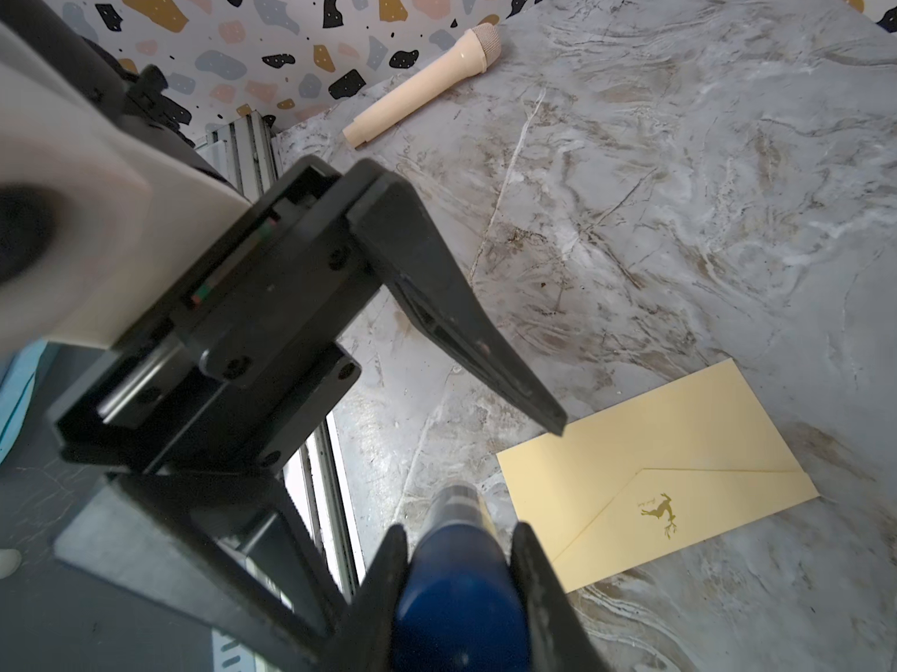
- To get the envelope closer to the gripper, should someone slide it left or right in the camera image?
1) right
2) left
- 2) left
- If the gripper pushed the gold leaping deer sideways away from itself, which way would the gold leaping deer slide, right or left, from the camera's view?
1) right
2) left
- 1) right
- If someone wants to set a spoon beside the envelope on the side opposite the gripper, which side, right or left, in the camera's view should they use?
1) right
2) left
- 1) right
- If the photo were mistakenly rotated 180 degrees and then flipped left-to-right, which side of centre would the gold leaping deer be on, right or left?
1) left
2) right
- 2) right
